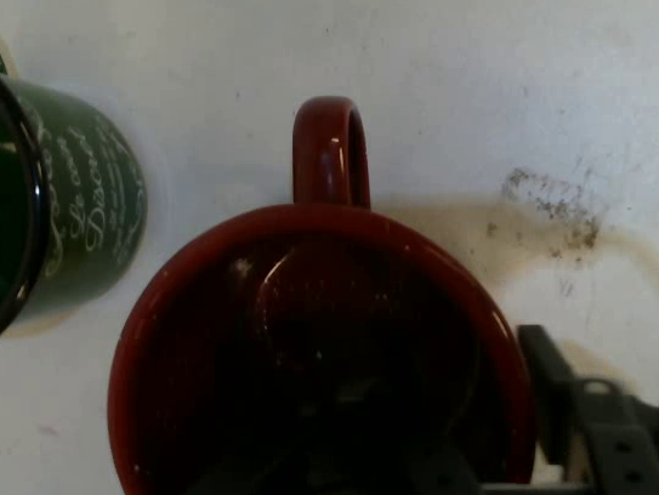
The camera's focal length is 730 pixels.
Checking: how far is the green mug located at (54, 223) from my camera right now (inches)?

Depth: 7.7in.

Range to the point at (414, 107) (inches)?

Somewhere near 9.6in.

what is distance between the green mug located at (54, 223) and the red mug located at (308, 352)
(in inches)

Estimated: 3.4in.

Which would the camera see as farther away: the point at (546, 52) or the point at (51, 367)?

The point at (51, 367) is further away.

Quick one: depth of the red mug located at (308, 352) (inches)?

The depth is 9.2in.

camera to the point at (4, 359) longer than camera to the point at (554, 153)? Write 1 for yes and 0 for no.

1

